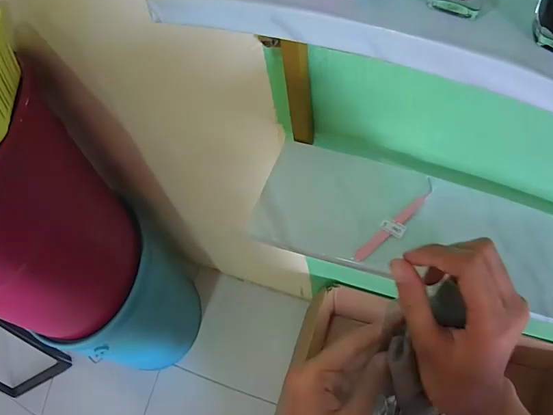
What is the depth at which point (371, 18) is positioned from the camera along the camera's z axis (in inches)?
5.39

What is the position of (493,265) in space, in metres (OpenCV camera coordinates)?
(0.111, 0.029, 0.195)

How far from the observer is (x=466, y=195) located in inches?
13.48

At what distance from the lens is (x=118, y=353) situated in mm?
730

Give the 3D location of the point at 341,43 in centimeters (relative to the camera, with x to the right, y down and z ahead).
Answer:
(2.1, -6.0, 14.3)

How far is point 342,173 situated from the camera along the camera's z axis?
0.374m

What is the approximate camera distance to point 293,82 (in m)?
0.332

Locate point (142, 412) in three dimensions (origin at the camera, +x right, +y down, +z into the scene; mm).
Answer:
(-347, 480, 906)

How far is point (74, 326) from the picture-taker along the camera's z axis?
2.031 ft

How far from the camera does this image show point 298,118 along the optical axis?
0.367m

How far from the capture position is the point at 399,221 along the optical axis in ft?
1.111

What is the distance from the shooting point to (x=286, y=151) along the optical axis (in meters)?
0.397
